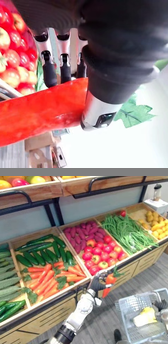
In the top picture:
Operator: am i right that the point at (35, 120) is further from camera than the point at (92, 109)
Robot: yes
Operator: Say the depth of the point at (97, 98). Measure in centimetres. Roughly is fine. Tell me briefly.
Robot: Looks like 8 cm.
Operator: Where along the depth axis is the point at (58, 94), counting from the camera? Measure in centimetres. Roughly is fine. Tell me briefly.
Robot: 12 cm or so.
